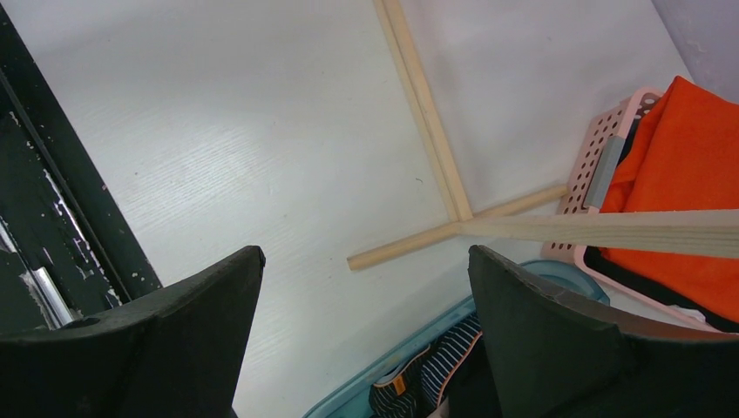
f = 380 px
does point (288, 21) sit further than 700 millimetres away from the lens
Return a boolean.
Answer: false
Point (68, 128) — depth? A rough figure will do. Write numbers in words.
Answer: four hundred two millimetres
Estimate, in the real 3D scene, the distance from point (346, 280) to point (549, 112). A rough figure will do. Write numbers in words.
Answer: three hundred twenty-three millimetres
